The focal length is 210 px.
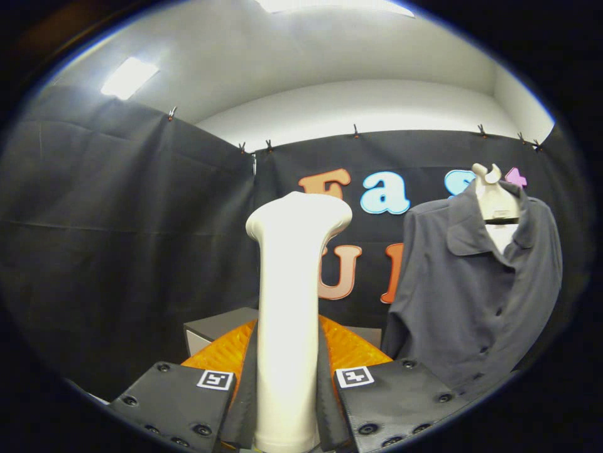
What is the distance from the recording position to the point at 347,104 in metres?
1.715

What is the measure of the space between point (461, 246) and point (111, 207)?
995mm

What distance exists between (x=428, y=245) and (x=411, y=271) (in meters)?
0.065

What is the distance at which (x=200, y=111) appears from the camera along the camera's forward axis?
2.294 m

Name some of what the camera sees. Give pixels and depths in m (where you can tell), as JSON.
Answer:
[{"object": "dark grey shirt", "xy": [469, 296]}, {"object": "pale hanger", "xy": [495, 195]}, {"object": "light panel", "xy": [129, 77]}, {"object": "grey box", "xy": [218, 328], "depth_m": 0.523}]

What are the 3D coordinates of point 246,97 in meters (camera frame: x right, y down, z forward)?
(-0.686, -1.982, 2.166)

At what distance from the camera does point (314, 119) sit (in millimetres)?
1809

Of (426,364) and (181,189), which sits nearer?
(426,364)

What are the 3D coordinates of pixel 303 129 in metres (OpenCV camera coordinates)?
(0.038, -1.100, 1.828)

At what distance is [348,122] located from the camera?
1665 mm

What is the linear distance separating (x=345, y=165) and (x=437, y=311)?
3.320ft

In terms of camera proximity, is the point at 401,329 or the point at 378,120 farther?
the point at 378,120

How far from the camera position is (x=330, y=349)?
0.285ft

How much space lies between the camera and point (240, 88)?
1963mm

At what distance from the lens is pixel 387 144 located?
1.034 metres

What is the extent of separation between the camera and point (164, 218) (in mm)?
722

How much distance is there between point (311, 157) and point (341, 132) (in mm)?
280

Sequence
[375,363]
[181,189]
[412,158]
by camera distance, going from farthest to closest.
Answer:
[412,158] > [181,189] > [375,363]
